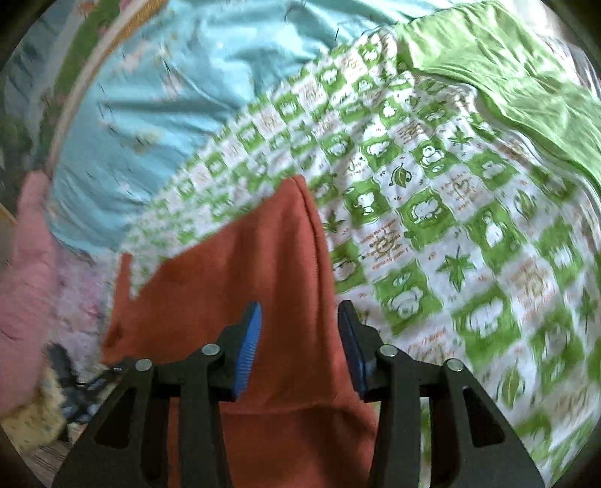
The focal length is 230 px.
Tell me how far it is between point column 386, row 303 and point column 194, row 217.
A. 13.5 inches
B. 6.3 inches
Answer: A
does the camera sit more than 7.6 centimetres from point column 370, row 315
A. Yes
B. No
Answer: A
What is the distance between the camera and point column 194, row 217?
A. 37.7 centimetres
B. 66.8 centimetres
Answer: A
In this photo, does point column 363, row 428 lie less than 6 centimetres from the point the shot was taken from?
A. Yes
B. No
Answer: B
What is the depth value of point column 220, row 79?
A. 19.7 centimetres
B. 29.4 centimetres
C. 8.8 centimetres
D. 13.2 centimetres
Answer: B
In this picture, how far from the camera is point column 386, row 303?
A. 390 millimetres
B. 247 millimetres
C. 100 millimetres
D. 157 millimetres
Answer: D
